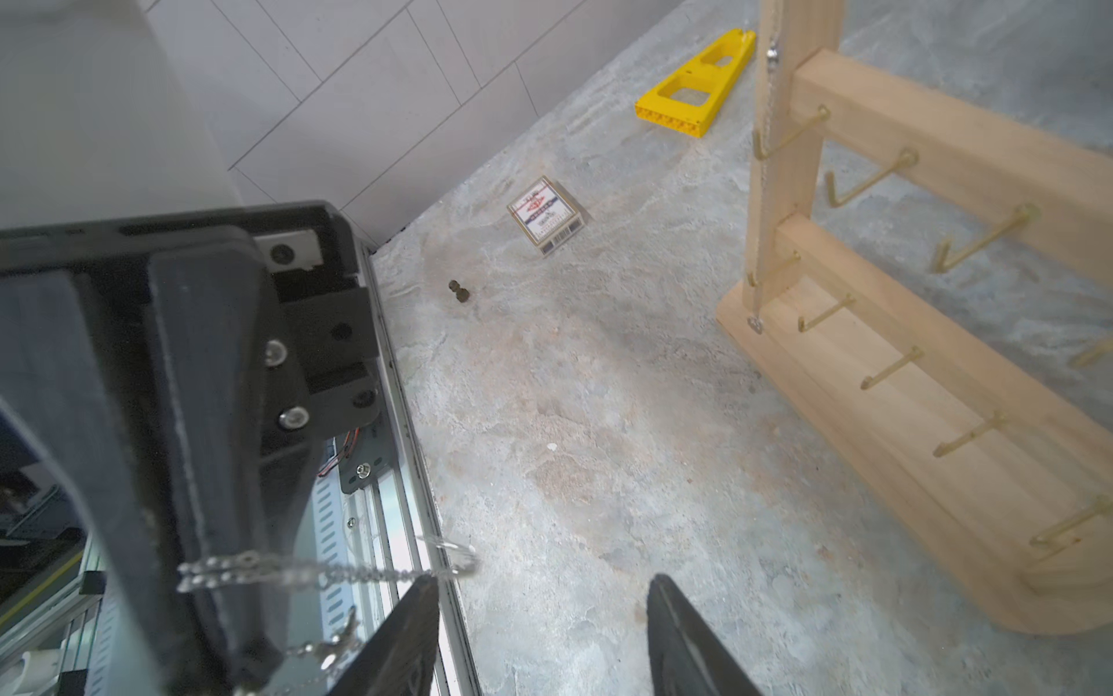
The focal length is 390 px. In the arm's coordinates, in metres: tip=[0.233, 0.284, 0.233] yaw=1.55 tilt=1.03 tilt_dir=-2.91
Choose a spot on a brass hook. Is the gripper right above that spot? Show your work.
Brass hook: pixel (910, 155)
Going straight down, the gripper lands at: (664, 604)
Gap right in the picture ≈ 0.132 m
Gap up in the picture ≈ 0.134 m
Picture right, in the arm's axes = (cos(yaw), sin(yaw)) = (cos(1.55), sin(1.55)) = (0.021, 1.000)
Picture up, in the arm's axes = (-sin(yaw), cos(yaw)) = (-1.000, 0.021)
Move = gap right * picture right + gap up * picture up = 0.132 * (0.021, 1.000) + 0.134 * (-1.000, 0.021) = (-0.131, 0.135) m
New position = tip + move = (0.233, 0.284) + (-0.131, 0.135) = (0.102, 0.419) m
Distance to move = sqrt((-0.131)^2 + 0.135^2) = 0.188 m
Lined up (within 0.02 m)? 0.188 >= 0.02, so no
